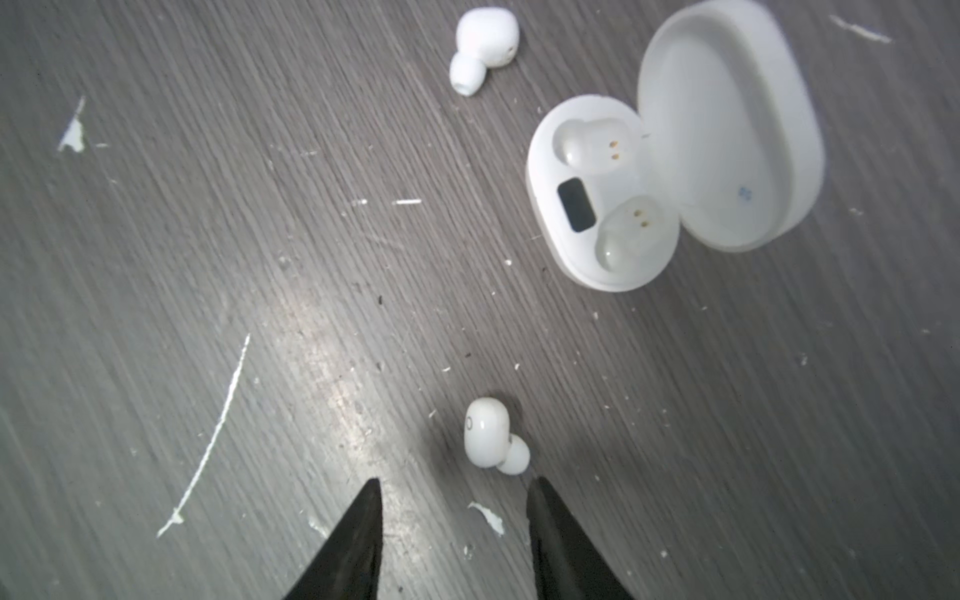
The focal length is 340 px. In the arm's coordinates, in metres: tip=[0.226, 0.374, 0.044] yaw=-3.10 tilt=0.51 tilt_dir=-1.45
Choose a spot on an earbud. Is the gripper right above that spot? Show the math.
Earbud: pixel (495, 448)
Going straight down, the gripper lands at: (458, 452)
Offset right in the image ≈ 0.013 m
Offset up in the image ≈ 0.003 m
Image right, in the arm's axes = (cos(yaw), sin(yaw)) = (cos(-3.10), sin(-3.10)) = (-0.999, -0.042)
Image up, in the arm's axes = (-sin(yaw), cos(yaw)) = (0.042, -0.999)
Move = offset right × image right + offset up × image up = 0.013 × (-0.999, -0.042) + 0.003 × (0.042, -0.999) = (-0.013, -0.004) m
New position = tip + move = (0.226, 0.374) + (-0.013, -0.004) = (0.213, 0.370) m
Distance to move = √((-0.013)² + (-0.004)²) = 0.014 m
Lined up (within 0.02 m)? 0.014 < 0.02, so yes
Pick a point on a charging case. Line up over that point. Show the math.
Charging case: pixel (715, 161)
Going straight down, the gripper lands at: (458, 452)
Offset right in the image ≈ 0.071 m
Offset up in the image ≈ 0.085 m
Image right, in the arm's axes = (cos(yaw), sin(yaw)) = (cos(-3.10), sin(-3.10)) = (-0.999, -0.042)
Image up, in the arm's axes = (-sin(yaw), cos(yaw)) = (0.042, -0.999)
Move = offset right × image right + offset up × image up = 0.071 × (-0.999, -0.042) + 0.085 × (0.042, -0.999) = (-0.067, -0.088) m
New position = tip + move = (0.226, 0.374) + (-0.067, -0.088) = (0.159, 0.286) m
Distance to move = √((-0.067)² + (-0.088)²) = 0.111 m
Lined up before the move (within 0.02 m)? 0.111 ≥ 0.02, so no
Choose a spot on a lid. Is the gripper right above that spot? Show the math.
Lid: pixel (725, 107)
Going straight down, the gripper lands at: (458, 452)
Offset right in the image ≈ 0.067 m
Offset up in the image ≈ 0.094 m
Image right, in the arm's axes = (cos(yaw), sin(yaw)) = (cos(-3.10), sin(-3.10)) = (-0.999, -0.042)
Image up, in the arm's axes = (-sin(yaw), cos(yaw)) = (0.042, -0.999)
Move = offset right × image right + offset up × image up = 0.067 × (-0.999, -0.042) + 0.094 × (0.042, -0.999) = (-0.063, -0.097) m
New position = tip + move = (0.226, 0.374) + (-0.063, -0.097) = (0.163, 0.277) m
Distance to move = √((-0.063)² + (-0.097)²) = 0.116 m
Lined up (within 0.02 m)? 0.116 ≥ 0.02, so no
